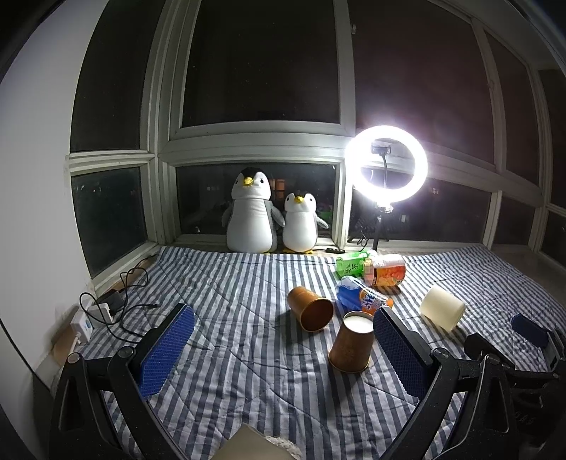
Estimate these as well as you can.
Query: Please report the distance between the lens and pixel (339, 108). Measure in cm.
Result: Its depth is about 66.7 cm.
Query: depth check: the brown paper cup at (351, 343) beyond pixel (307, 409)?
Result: Yes
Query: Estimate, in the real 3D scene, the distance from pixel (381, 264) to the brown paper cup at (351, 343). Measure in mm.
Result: Looks like 289 mm.
